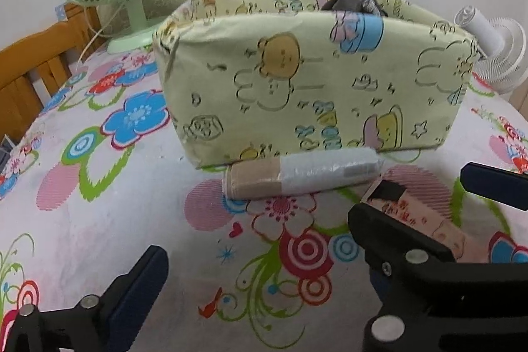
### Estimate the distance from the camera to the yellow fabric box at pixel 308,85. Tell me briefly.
Somewhere near 125 mm.

